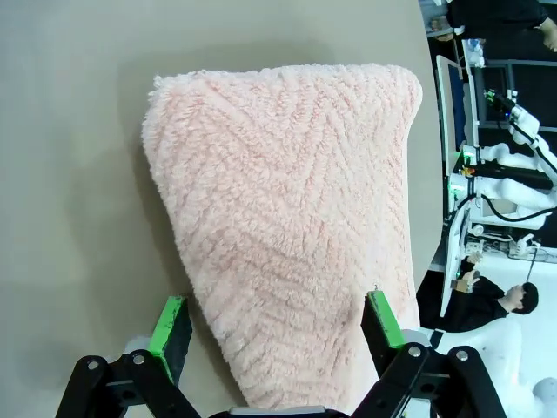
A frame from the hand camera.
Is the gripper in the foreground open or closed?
The gripper is open, with its two fingers spread apart.
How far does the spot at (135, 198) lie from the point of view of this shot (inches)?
5.0 in.
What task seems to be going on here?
The robot seems to be handling or folding a fluffy pink cloth on a table.
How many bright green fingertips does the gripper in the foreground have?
Two
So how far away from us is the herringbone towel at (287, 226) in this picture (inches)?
5.0 in.
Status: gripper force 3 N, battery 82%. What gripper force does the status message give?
3 N
